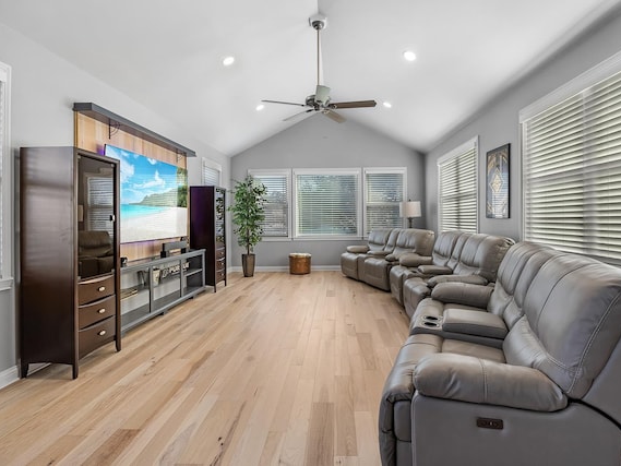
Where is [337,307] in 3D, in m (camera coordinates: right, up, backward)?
(0.36, -0.98, -5.07)

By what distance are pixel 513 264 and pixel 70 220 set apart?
3.16 metres

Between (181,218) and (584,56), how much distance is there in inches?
195

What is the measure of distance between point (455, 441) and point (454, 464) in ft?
0.27

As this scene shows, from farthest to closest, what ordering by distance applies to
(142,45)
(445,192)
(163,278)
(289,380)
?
(445,192) > (163,278) > (142,45) > (289,380)

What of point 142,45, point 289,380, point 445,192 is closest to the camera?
point 289,380

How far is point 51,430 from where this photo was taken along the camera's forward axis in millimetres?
2161

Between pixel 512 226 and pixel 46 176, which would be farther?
pixel 512 226

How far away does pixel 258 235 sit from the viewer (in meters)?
7.98

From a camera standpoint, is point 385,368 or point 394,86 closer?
point 385,368

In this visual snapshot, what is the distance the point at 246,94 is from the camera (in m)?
5.74

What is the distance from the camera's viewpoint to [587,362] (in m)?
1.30

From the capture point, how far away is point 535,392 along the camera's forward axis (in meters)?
1.33

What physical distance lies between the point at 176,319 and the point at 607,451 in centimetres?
416

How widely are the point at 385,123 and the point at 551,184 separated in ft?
14.3

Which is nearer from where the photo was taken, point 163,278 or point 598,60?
point 598,60

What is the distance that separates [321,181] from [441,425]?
7.32 m

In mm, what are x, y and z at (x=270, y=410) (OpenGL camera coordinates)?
(-243, -1075, -2336)

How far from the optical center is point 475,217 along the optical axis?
5.51 metres

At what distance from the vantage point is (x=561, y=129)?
132 inches

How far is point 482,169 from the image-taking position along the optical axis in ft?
16.9

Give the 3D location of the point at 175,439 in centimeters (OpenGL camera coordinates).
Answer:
(-71, -109, -205)

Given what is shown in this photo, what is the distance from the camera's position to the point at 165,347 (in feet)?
11.6
